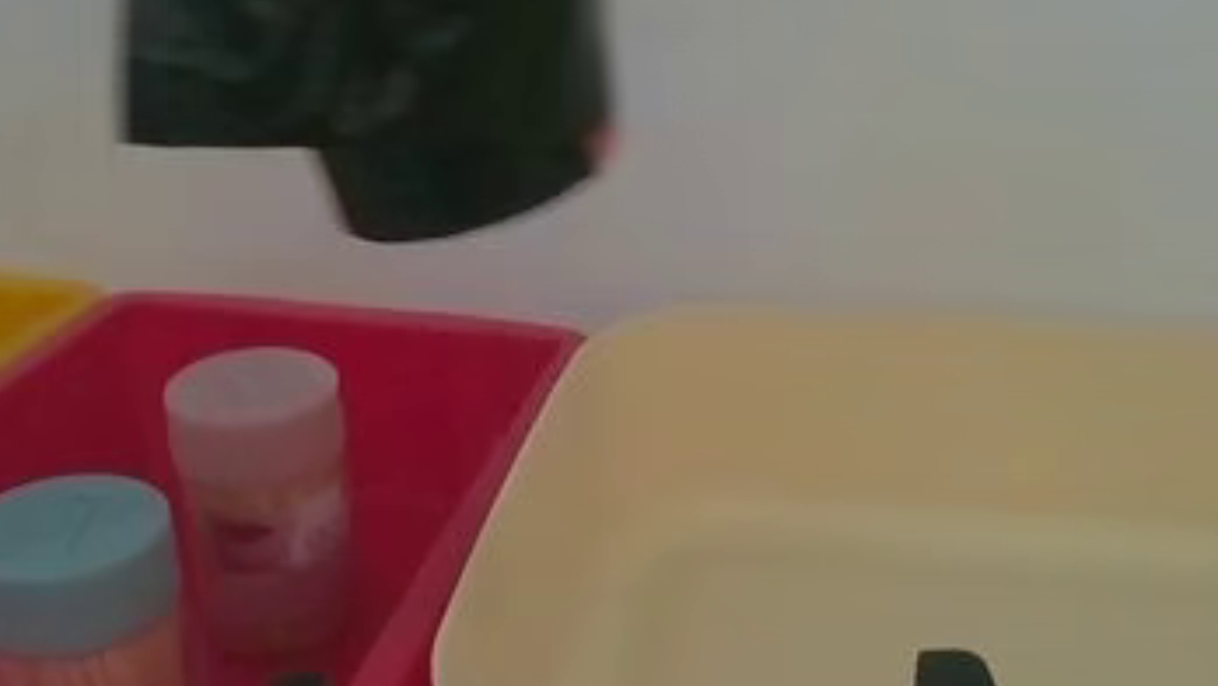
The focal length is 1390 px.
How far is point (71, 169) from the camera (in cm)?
57.0
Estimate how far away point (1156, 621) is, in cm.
43.1
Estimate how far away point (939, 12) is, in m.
0.476
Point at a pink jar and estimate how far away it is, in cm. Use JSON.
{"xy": [260, 435], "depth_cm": 37.9}
